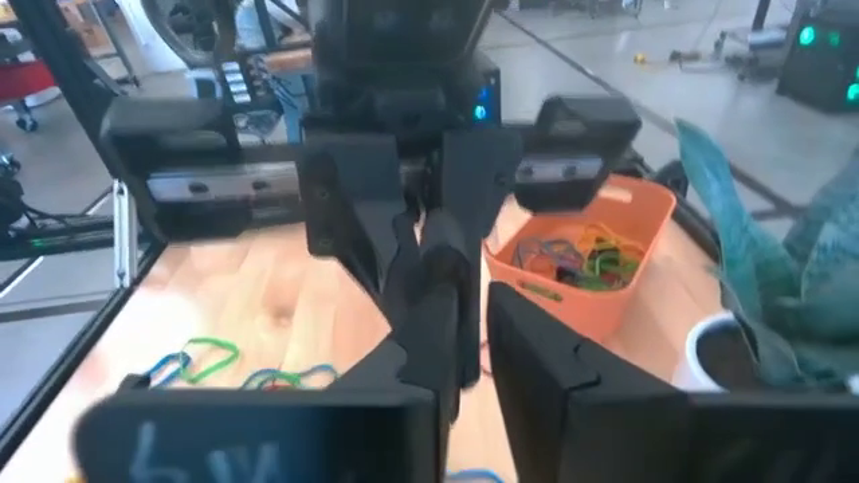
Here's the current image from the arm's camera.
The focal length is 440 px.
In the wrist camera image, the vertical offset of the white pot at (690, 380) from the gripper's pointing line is 6 inches down.
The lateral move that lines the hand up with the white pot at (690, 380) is 7 inches to the right.
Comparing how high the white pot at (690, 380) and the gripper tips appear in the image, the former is lower.
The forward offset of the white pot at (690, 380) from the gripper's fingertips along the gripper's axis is 6 inches.
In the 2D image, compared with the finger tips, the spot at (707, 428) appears lower.
